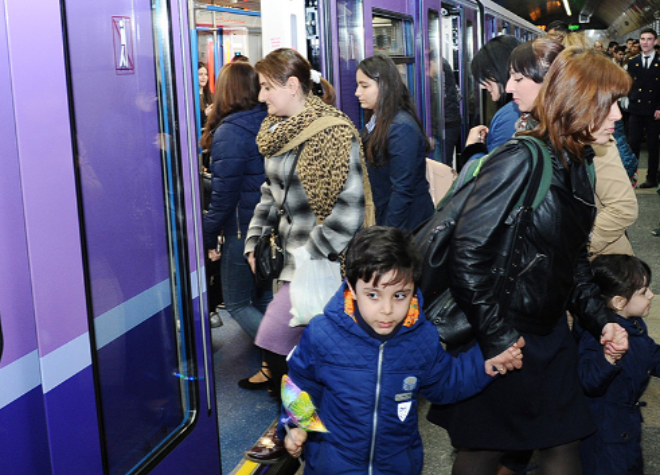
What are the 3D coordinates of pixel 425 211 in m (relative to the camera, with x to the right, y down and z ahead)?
(0.51, -0.14, 4.60)

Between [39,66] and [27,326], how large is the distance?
63cm

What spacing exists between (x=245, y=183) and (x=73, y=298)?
2.15 metres

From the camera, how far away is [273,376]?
15.0 feet

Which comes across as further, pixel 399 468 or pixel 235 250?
pixel 235 250

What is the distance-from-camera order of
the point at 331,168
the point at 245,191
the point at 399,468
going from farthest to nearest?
the point at 245,191 → the point at 331,168 → the point at 399,468

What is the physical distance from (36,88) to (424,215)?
2822 mm

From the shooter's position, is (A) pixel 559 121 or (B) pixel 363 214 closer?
(A) pixel 559 121

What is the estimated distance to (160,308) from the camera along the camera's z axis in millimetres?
2726

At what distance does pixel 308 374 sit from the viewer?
2.53 m

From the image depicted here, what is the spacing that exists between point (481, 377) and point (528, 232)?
1.52 feet

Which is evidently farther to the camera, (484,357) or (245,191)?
(245,191)

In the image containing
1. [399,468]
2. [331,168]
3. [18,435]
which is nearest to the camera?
[18,435]

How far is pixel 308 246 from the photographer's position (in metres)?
3.55

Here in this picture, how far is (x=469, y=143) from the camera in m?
4.66

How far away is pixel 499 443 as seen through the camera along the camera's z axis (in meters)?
2.77

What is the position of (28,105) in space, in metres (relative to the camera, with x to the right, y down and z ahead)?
(-0.73, -0.32, 2.03)

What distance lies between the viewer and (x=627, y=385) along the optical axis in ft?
10.2

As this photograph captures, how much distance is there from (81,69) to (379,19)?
3987 mm

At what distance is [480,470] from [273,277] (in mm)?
1422

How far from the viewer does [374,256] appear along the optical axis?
2385 mm

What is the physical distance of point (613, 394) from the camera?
309cm

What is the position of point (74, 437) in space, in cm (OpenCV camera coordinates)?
(-66, 52, 224)
